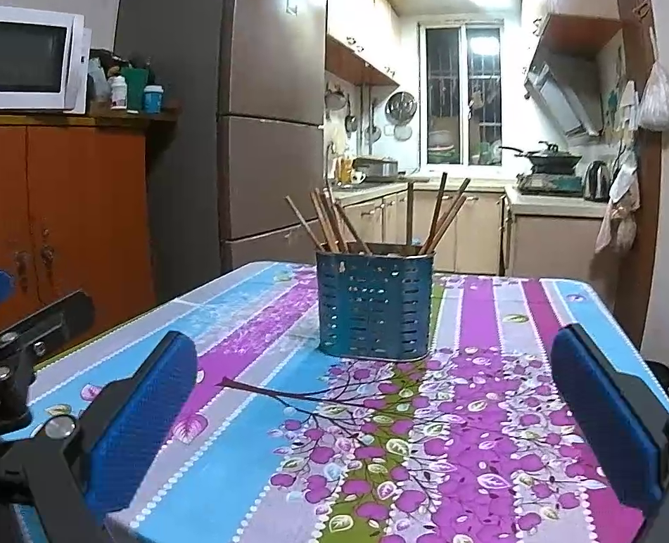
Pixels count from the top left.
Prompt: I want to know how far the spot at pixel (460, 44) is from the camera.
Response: 3.39 metres.

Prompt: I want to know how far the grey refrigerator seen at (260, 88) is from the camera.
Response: 1.19 metres.

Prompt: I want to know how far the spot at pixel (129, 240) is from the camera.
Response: 1.13 metres.

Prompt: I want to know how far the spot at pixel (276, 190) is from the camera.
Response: 1.34 metres.

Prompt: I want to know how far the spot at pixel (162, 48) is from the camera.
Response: 1.18 metres.

